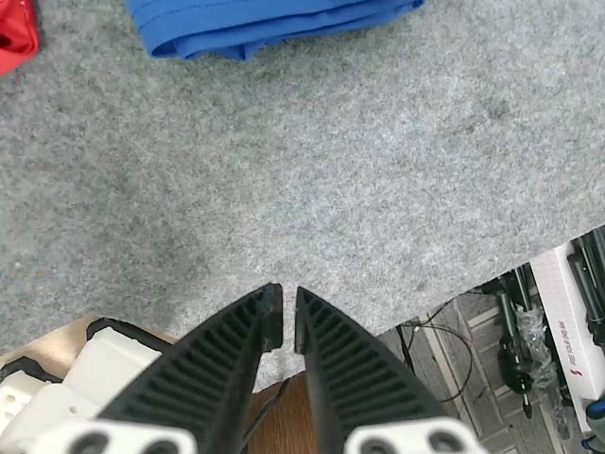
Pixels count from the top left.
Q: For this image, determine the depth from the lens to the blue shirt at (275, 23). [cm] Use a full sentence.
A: The blue shirt at (275, 23) appears at a camera distance of 19.4 centimetres.
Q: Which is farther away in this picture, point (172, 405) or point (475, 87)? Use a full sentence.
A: Measured from the camera, the farther of point (172, 405) and point (475, 87) is point (475, 87).
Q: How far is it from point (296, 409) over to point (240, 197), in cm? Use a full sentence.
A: The segment joining point (296, 409) and point (240, 197) has a length of 25.8 centimetres.
